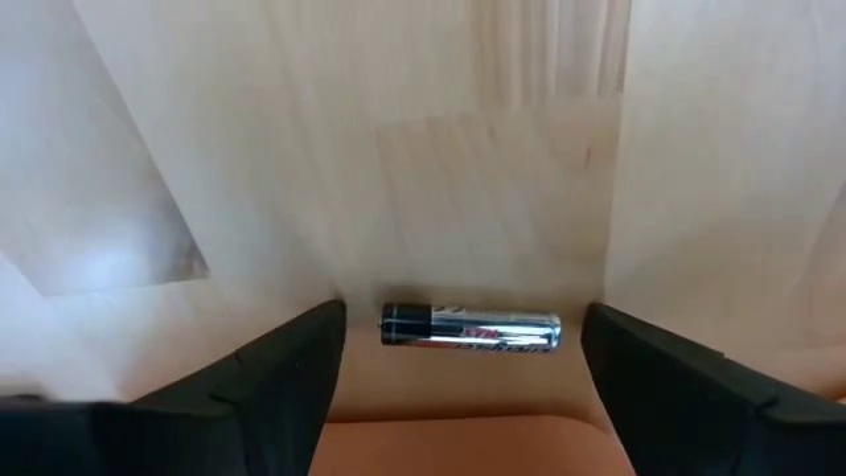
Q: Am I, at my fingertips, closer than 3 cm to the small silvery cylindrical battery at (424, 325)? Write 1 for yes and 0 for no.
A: 1
